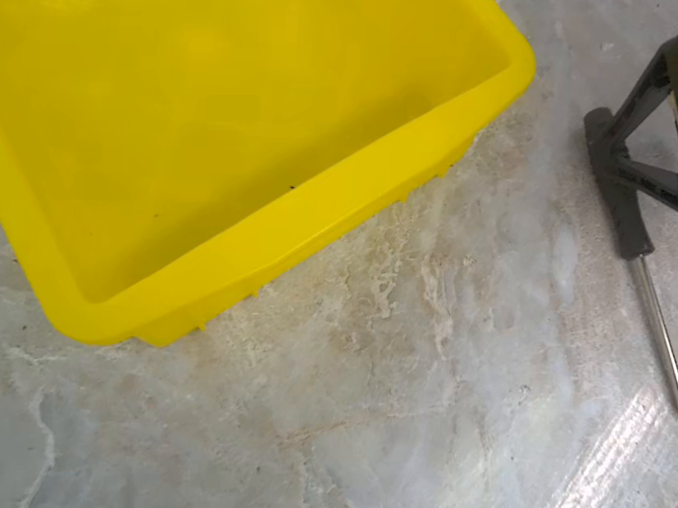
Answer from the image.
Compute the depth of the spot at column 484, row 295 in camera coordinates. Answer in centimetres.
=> 24.7 cm
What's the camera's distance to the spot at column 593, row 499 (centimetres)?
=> 22.4 cm
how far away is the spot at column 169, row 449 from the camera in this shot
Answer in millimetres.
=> 227 mm
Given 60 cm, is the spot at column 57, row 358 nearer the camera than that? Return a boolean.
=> true
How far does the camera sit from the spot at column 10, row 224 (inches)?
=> 6.7 in
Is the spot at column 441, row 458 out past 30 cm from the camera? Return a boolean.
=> false
